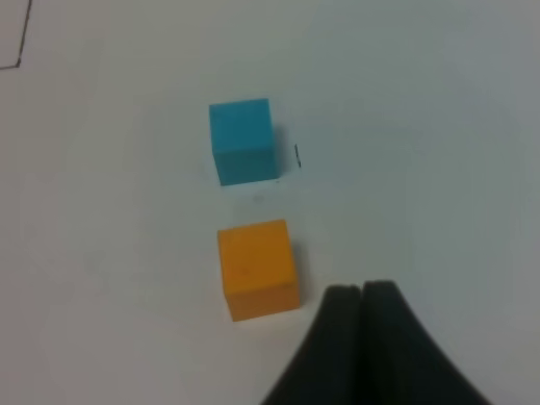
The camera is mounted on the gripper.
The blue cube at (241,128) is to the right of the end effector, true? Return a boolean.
False

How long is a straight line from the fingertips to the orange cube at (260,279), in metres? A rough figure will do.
0.23 m.

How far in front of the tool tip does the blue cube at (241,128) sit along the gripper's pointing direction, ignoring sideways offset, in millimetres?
287 mm.

